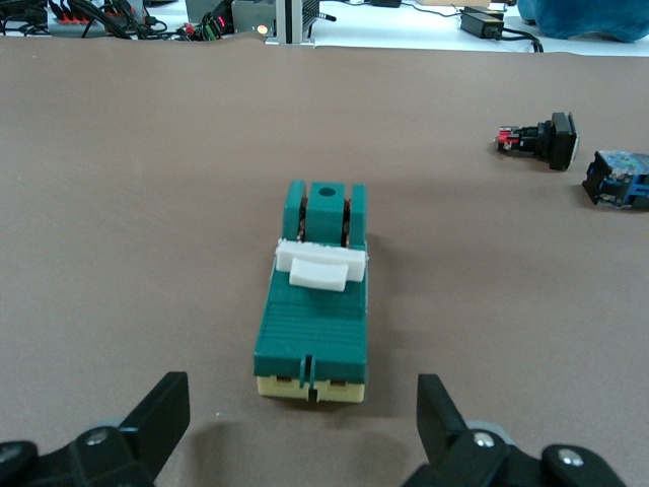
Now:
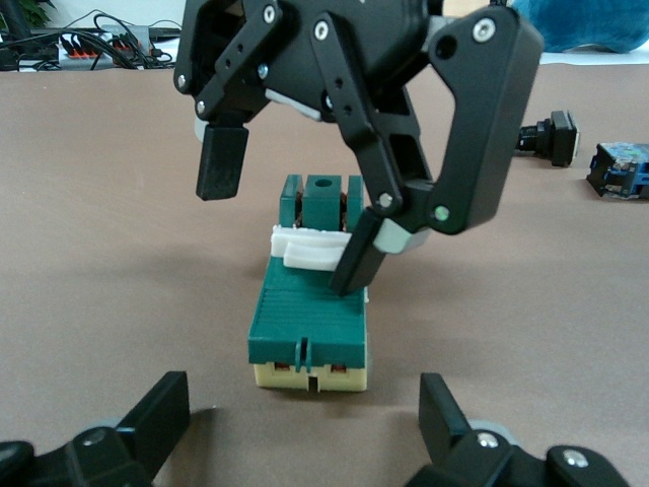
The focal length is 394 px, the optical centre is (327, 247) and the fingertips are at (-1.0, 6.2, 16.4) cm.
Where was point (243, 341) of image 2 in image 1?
[246, 349]
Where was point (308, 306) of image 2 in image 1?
[312, 322]
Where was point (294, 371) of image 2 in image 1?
[296, 384]
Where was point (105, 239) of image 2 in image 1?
[105, 234]
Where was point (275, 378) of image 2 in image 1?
[276, 389]
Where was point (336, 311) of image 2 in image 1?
[338, 328]
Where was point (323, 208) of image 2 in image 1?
[327, 219]
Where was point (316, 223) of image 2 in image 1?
[320, 236]
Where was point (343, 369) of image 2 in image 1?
[342, 383]
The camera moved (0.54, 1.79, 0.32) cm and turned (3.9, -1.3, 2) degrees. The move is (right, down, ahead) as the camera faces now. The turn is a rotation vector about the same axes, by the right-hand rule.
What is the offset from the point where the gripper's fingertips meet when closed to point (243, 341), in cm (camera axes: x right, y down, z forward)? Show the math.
Same point in image 1: (246, 349)
Lens distortion: small
With the camera's turn undone = (246, 349) rotated by (-3.9, 1.3, -2) degrees = (258, 380)
Shift in y = 380 - 341 = 39 px
Pixels from centre = 380 - 247 = 133 px
Depth = (focal length * move down - pixels from centre * move ahead) / shift = (394 * 1.79 - 133 * 0.32) / 39 = (705.26 - 42.56) / 39 = 662.7 / 39 = 17.0 cm
Right of the camera = (x - centre x) * depth / focal length = (243 - 327) * 17.0 / 394 = -3.6 cm
Down from the camera = (y - centre y) * depth / focal length = (341 - 247) * 17.0 / 394 = 4.1 cm
Offset = (right, down, depth) - fingertips = (-3.6, 4.1, 17.0) - (-1.0, 6.2, 16.4) = (-2.6, -2.1, 0.6) cm
Between the fingers? no
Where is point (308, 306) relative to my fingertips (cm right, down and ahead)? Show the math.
Same point in image 1: (312, 322)
Lens distortion: small
With the camera's turn undone = (312, 322) rotated by (-3.9, 1.3, -2) degrees = (324, 350)
Shift in y = 350 - 306 = 44 px
Pixels from centre = 350 - 247 = 103 px
Depth = (focal length * move down - pixels from centre * move ahead) / shift = (394 * 1.79 - 103 * 0.32) / 44 = (705.26 - 32.96) / 44 = 672.3 / 44 = 15.3 cm
Right of the camera = (x - centre x) * depth / focal length = (308 - 327) * 15.3 / 394 = -0.7 cm
Down from the camera = (y - centre y) * depth / focal length = (306 - 247) * 15.3 / 394 = 2.3 cm
Offset = (right, down, depth) - fingertips = (-0.7, 2.3, 15.3) - (-1.0, 6.2, 16.4) = (0.3, -3.9, -1.1) cm
Between the fingers? no
